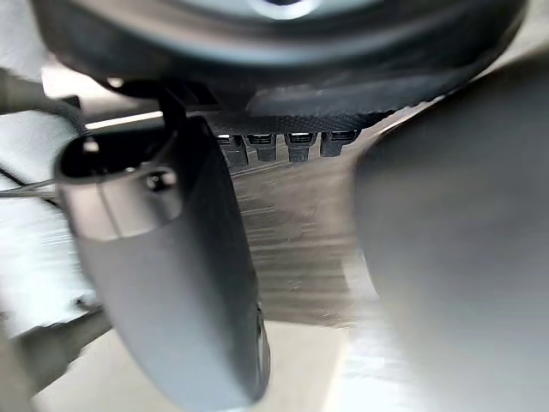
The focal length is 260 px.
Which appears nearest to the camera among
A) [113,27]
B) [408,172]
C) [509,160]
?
[113,27]

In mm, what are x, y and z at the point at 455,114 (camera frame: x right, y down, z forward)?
(136, -74, 201)

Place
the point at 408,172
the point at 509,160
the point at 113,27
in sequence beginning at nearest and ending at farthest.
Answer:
1. the point at 113,27
2. the point at 509,160
3. the point at 408,172

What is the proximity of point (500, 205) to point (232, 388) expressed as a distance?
202mm

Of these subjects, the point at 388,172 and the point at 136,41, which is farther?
the point at 388,172

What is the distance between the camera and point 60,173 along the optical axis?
0.049 m

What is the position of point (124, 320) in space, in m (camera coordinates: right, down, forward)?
(-0.036, 0.026, 0.061)

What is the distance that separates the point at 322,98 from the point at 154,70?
3.6 cm

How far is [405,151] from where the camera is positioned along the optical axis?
0.233 metres

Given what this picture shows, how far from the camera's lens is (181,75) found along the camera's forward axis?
0.053 m

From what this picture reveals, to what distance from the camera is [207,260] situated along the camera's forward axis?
62 mm

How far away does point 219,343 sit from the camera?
70mm

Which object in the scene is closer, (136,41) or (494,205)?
(136,41)

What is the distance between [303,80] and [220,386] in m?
0.087

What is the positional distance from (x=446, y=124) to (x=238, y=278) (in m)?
0.214

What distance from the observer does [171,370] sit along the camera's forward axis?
0.070 meters

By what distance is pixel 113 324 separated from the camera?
6.2 cm

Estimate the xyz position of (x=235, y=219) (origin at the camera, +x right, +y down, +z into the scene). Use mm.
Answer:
(-13, 3, 76)

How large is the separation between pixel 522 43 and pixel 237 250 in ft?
1.151

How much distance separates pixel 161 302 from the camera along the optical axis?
0.060 m

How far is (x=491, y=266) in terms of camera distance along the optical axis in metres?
0.185

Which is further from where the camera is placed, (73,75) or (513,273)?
(513,273)

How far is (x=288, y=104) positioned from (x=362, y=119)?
30 mm
